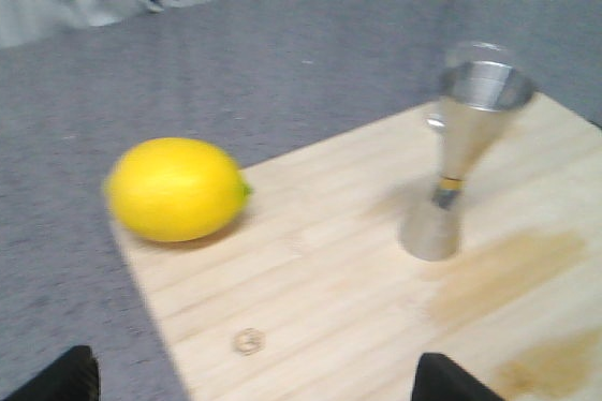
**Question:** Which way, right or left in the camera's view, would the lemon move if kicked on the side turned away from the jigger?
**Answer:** right

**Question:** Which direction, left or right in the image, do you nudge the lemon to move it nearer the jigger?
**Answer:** right

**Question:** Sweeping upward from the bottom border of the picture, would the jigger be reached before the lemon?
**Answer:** no

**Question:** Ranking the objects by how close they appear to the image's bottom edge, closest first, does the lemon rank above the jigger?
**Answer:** yes

